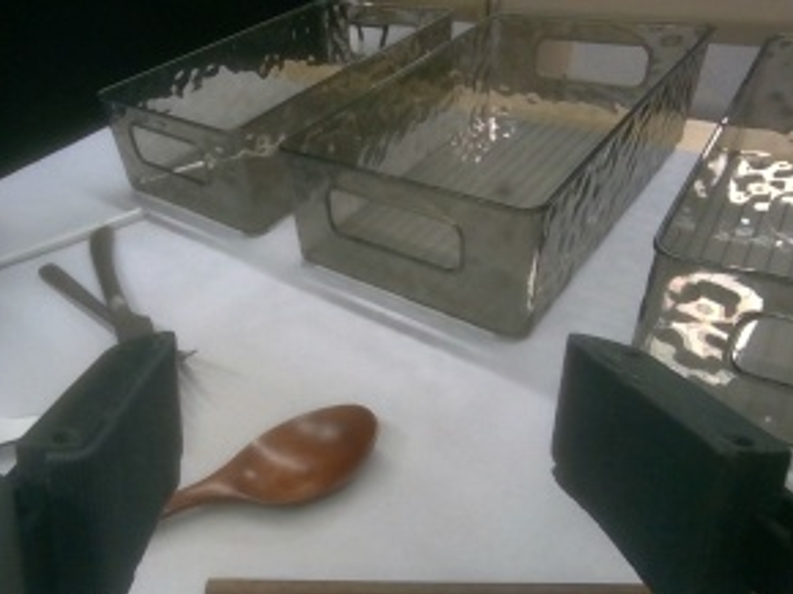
Do you know how wide the wooden spoon is, in m? Return JSON. Answer: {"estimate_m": 0.029}
Actual length of the wooden spoon, please. [m] Return JSON. Answer: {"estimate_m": 0.092}
